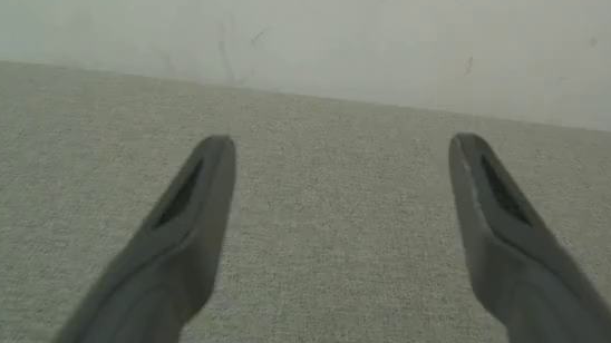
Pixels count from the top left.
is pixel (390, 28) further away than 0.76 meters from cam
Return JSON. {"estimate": false}
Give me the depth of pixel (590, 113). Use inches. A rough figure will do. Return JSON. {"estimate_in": 23}
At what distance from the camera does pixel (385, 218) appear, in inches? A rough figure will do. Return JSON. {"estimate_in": 12}
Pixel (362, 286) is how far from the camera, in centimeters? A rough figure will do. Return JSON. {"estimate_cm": 27}
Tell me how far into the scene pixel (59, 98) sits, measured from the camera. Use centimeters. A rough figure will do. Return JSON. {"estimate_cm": 40}
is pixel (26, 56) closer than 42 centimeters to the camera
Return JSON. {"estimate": false}
